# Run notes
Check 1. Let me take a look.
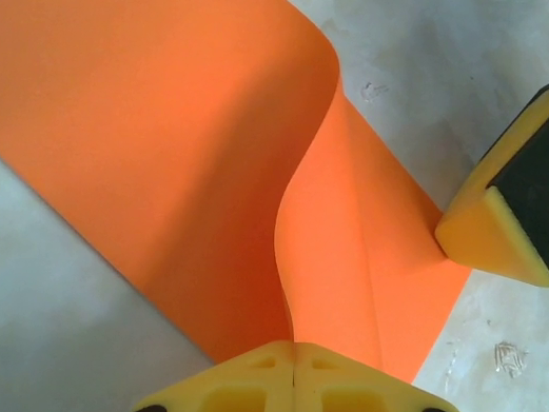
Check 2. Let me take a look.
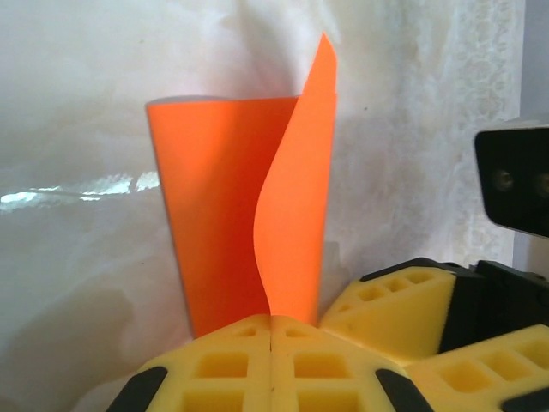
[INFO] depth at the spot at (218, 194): 9.9 cm
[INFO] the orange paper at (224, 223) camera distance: 10.1 cm
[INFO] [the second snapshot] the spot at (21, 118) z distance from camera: 6.4 cm
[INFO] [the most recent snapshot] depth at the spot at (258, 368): 6.4 cm
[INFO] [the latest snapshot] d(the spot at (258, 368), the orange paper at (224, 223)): 4.7 cm
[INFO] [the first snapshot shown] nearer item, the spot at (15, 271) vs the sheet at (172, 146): the spot at (15, 271)
